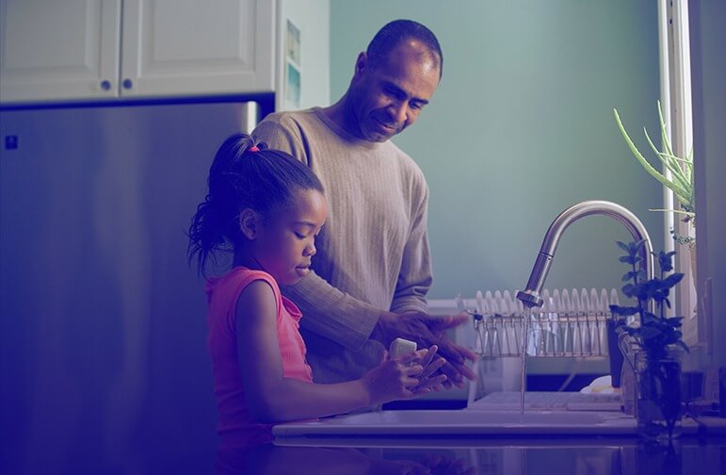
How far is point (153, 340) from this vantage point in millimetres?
2490

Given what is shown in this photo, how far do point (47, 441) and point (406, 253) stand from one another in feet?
3.67

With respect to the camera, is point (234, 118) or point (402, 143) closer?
point (234, 118)

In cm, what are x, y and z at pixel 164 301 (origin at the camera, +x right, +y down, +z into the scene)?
(-50, 16, 249)

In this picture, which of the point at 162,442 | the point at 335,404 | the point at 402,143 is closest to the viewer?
the point at 335,404

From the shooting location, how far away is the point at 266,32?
2553 mm

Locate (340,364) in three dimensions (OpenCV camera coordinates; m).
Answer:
(-0.04, 0.24, 1.88)

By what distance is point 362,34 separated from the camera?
3119 millimetres

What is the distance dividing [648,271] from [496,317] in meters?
0.38

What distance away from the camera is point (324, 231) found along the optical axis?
6.39 ft

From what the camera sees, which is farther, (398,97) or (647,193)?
(647,193)

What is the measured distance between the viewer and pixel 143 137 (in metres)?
2.55

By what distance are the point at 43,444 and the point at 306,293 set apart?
1.12m

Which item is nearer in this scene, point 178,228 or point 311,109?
point 311,109

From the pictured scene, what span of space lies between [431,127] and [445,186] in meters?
0.19

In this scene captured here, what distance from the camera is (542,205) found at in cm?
294

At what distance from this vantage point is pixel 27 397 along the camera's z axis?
256 cm

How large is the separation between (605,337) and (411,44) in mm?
677

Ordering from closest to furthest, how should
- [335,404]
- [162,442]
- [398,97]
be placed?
1. [335,404]
2. [398,97]
3. [162,442]

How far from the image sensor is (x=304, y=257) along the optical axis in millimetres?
1465

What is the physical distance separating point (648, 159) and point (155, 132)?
140cm

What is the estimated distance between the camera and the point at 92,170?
258 centimetres

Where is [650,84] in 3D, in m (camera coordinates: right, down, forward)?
(0.85, -0.45, 2.91)
